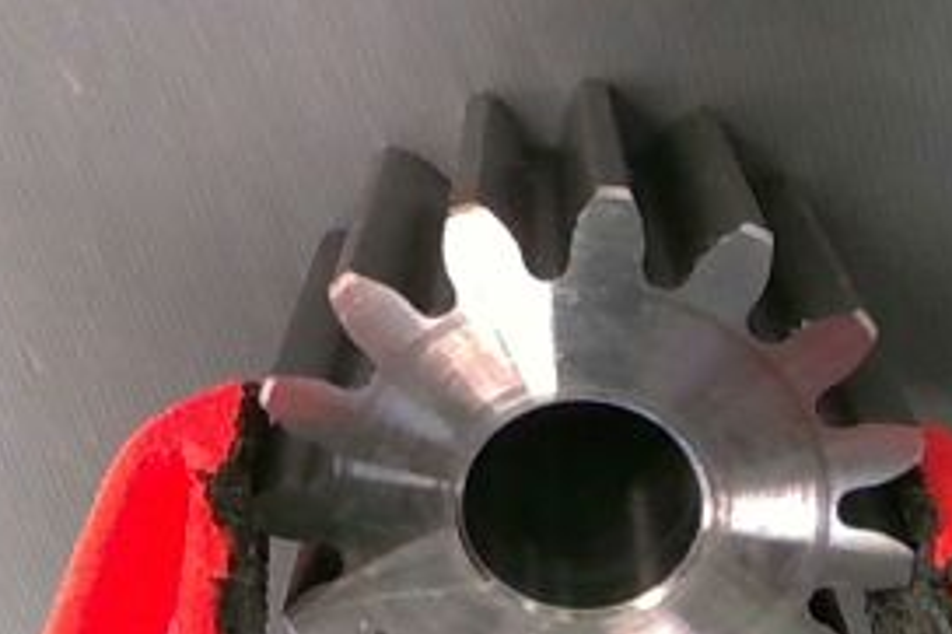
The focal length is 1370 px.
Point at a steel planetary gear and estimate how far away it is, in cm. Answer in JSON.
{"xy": [561, 471], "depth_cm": 8.7}
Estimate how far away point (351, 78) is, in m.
0.102
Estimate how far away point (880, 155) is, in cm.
10.1
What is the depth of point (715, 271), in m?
0.081
